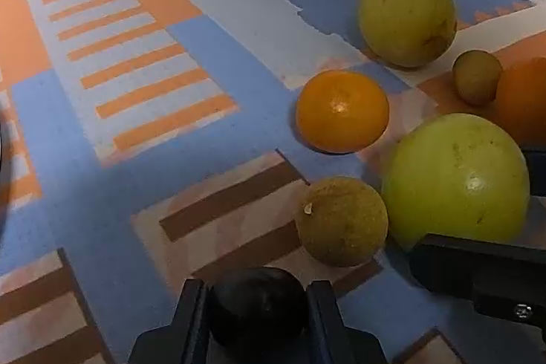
<question>If a robot sorting these two by position mixed up its rule and ordered them left-to-right instead of right-to-left, which comes first, the dark plum or the small brownish-yellow fruit located at <342, 221>?
A. the small brownish-yellow fruit
B. the dark plum</question>
<answer>B</answer>
<question>Which side of the dark plum, left or right from the camera's view, is nearer to the small brownish-yellow fruit located at <342, 221> for a hand to reach in?
A. right
B. left</question>
<answer>A</answer>
